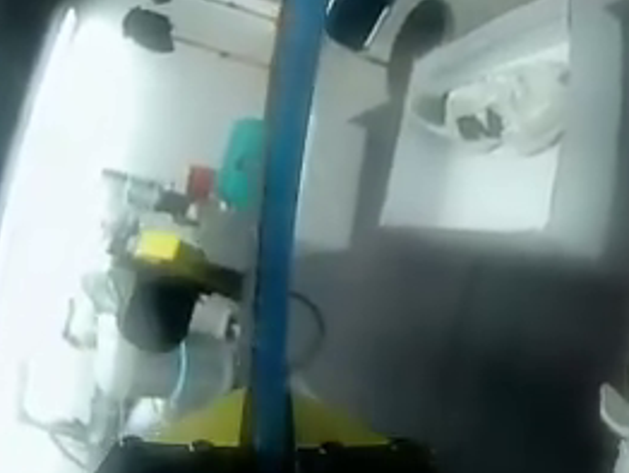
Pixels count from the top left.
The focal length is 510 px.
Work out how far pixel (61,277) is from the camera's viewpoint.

13.6 ft.

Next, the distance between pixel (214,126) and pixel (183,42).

2.8 ft.

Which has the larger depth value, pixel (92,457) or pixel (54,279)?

Pixel (54,279).

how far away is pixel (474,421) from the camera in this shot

2.0 ft.

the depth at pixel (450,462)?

2.1 ft.

